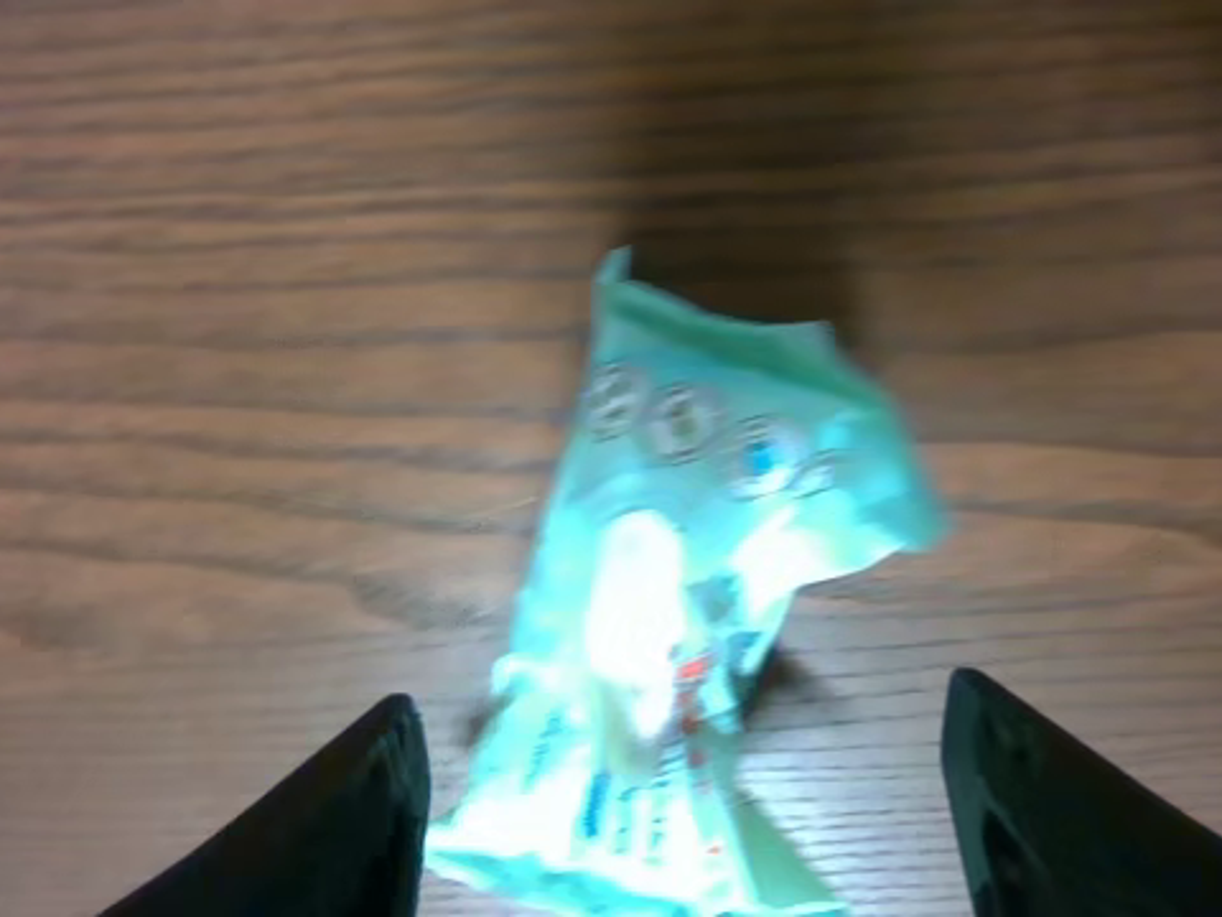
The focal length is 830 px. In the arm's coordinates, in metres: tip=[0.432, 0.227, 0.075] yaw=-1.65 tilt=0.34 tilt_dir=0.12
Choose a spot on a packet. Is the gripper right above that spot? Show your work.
Packet: pixel (742, 487)
Going straight down, the gripper lands at: (681, 645)
Error right in the image ≈ 0.010 m
Error up in the image ≈ 0.027 m
Image right, in the arm's axes = (cos(yaw), sin(yaw)) = (cos(-1.65), sin(-1.65)) = (-0.079, -0.997)
Image up, in the arm's axes = (-sin(yaw), cos(yaw)) = (0.997, -0.079)
Move = error right × image right + error up × image up = 0.010 × (-0.079, -0.997) + 0.027 × (0.997, -0.079) = (0.026, -0.012) m
Goal = tip + move = (0.432, 0.227) + (0.026, -0.012) = (0.458, 0.215) m
Length of the move = √(0.026² + (-0.012)²) = 0.029 m
Lined up (within 0.02 m)? 0.029 ≥ 0.02, so no
